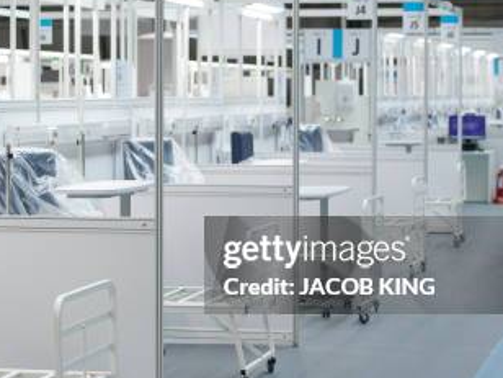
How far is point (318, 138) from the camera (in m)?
13.883
